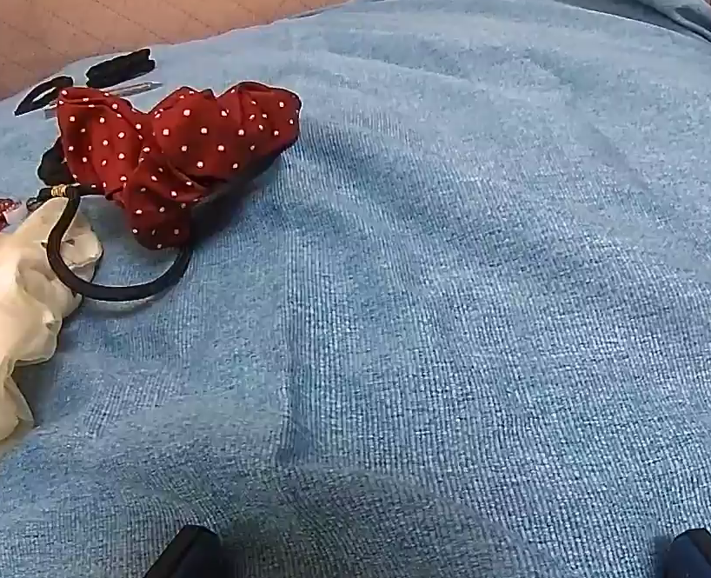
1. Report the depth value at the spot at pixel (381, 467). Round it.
11 centimeters
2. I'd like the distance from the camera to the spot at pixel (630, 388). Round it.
12 centimeters
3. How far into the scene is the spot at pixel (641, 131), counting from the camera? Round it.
21 centimeters
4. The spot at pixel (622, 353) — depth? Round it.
12 centimeters
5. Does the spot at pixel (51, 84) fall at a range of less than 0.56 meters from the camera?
yes
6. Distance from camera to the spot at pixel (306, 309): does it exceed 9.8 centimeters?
yes
